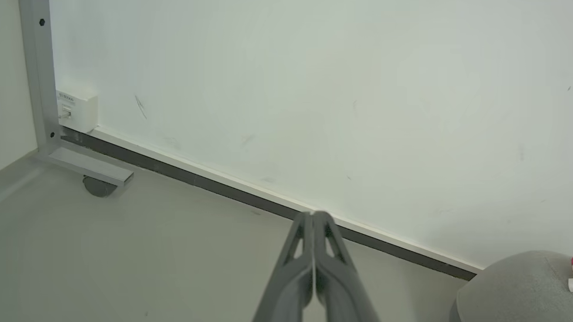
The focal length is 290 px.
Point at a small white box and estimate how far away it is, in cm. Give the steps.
Pixel: (78, 104)
Edges: (77, 92), (77, 130)
Size in the image = 130 - 92 = 38 px
True size ≈ 8.9 cm
Distance = focal length · true size / size in the image = 290 · 8.9 / 38 = 67.9 cm
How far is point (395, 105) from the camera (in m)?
0.635
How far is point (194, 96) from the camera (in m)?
0.649
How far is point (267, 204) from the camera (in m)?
0.811
